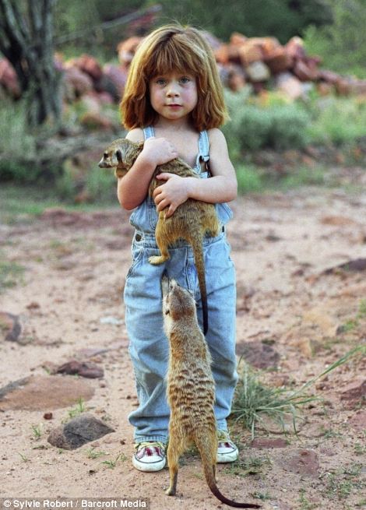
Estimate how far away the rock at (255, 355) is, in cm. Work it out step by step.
Opposite edges: (236, 346), (278, 360)
Actual span ≈ 27.0 cm
Apparent span = sqrt((278 - 236)^2 + (360 - 346)^2) = 44 px
Focal length ≈ 680 px
Depth = focal length * actual span / apparent span = 680 * 27.0 / 44 = 417.3 cm
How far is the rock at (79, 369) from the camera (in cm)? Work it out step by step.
Opposite edges: (58, 366), (103, 373)
Actual span ≈ 26.6 cm
Apparent span = sqrt((103 - 58)^2 + (373 - 366)^2) = 46 px
Depth = focal length * actual span / apparent span = 680 * 26.6 / 46 = 393.2 cm
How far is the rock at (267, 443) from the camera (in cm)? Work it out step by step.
Opposite edges: (250, 443), (288, 443)
Actual span ≈ 17.2 cm
Apparent span = 288 - 250 = 38 px
Depth = focal length * actual span / apparent span = 680 * 17.2 / 38 = 307.8 cm
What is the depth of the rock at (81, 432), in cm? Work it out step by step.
Opposite edges: (50, 444), (102, 421)
Actual span ≈ 26.4 cm
Apparent span = sqrt((102 - 50)^2 + (444 - 421)^2) = 57 px
Depth = focal length * actual span / apparent span = 680 * 26.4 / 57 = 314.9 cm
